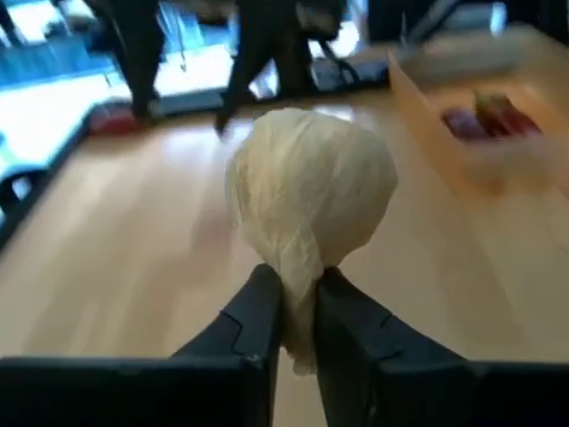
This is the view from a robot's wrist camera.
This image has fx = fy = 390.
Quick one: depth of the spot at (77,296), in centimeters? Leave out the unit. 37.9
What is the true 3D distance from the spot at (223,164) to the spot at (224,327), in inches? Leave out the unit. 18.3
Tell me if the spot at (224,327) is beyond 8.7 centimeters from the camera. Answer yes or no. no
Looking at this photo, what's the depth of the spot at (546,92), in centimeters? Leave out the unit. 52.5
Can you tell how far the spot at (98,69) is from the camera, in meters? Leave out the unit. 3.266
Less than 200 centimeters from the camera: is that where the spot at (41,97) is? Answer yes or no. no
